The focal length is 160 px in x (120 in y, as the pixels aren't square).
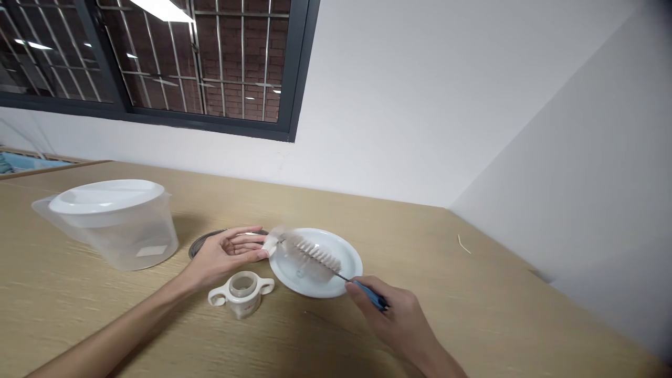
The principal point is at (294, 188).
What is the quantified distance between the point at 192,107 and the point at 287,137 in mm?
1600

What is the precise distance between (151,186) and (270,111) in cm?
149.4

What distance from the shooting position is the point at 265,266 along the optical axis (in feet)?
1.216

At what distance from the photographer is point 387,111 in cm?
95.1

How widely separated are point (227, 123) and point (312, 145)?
1.886 feet

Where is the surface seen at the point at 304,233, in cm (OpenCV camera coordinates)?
(2.3, 13.4, 36.4)

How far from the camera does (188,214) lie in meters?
0.546

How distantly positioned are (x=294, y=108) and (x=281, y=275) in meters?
0.744

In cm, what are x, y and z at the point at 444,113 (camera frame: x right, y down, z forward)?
(78.9, -51.8, 85.5)

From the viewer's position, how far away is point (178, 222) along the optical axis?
0.506m

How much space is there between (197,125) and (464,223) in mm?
1342

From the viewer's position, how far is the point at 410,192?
101.5 cm

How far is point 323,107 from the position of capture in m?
1.054

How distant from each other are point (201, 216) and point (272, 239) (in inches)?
15.44

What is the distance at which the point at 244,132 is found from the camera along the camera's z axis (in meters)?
0.768

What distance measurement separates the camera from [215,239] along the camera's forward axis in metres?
0.262

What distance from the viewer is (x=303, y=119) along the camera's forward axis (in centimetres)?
108.0

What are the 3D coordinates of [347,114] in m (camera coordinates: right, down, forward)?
(0.338, -0.617, 1.031)
